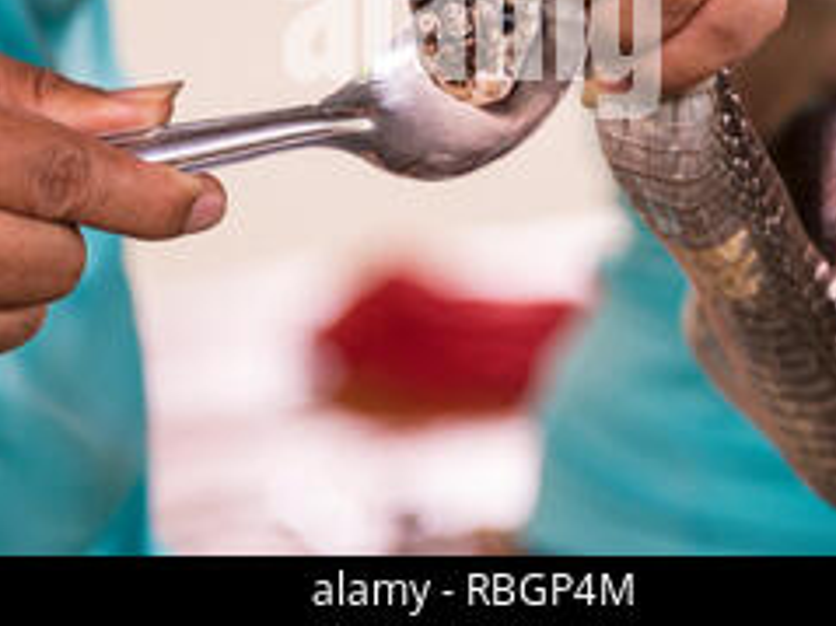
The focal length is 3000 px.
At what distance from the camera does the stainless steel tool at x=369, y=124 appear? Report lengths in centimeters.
About 94 cm
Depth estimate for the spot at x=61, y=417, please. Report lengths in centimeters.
About 117 cm
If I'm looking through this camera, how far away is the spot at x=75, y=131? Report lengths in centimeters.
About 93 cm
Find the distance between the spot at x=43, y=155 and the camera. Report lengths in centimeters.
About 92 cm
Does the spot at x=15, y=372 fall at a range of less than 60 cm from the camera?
Nope
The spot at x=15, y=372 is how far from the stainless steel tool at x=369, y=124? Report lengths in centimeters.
About 27 cm
